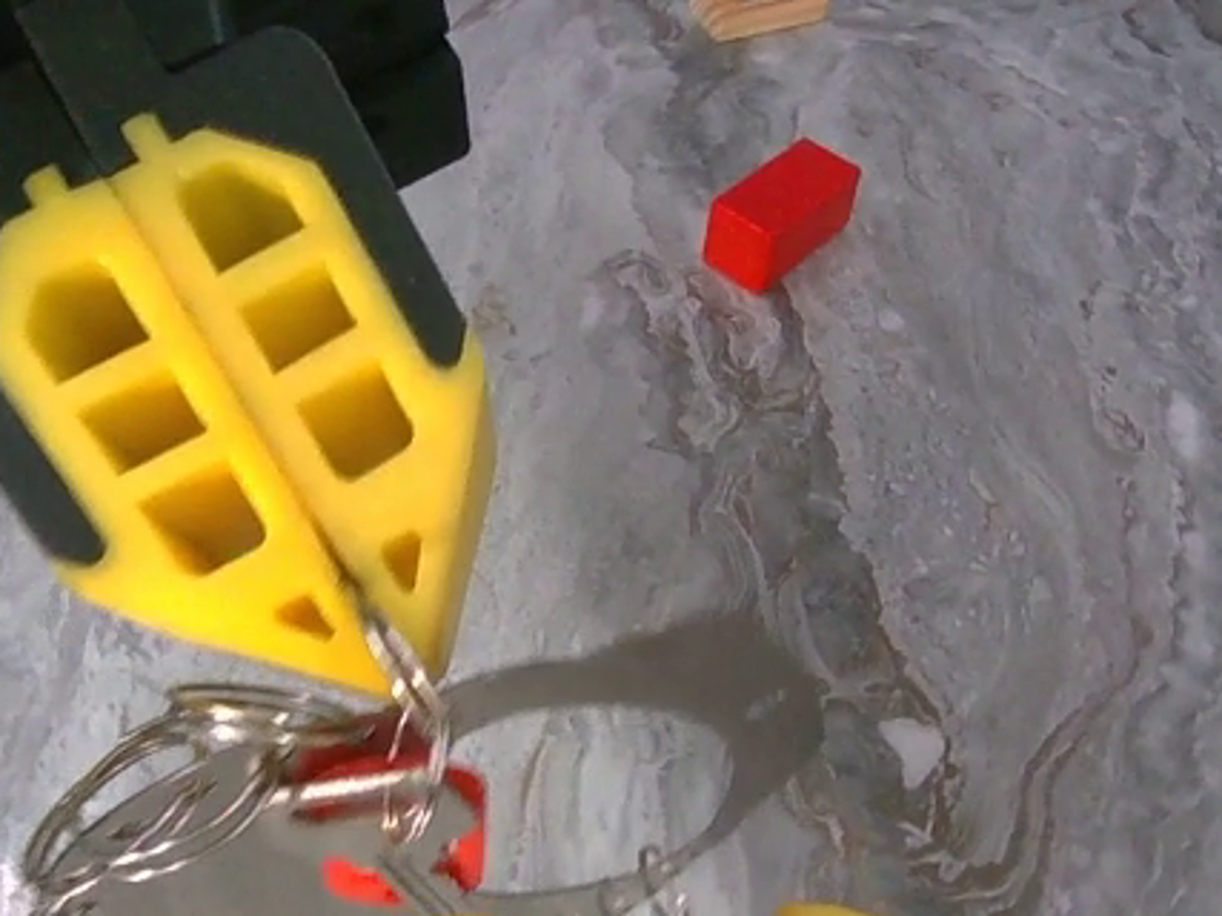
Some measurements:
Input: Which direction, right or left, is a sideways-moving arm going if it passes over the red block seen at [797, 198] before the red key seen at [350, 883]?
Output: left
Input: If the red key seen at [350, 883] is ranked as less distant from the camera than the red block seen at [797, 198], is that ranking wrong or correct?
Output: correct
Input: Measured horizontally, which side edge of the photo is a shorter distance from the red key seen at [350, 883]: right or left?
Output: left
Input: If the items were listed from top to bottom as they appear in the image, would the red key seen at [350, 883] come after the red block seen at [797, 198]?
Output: yes
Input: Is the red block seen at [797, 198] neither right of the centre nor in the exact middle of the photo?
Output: no
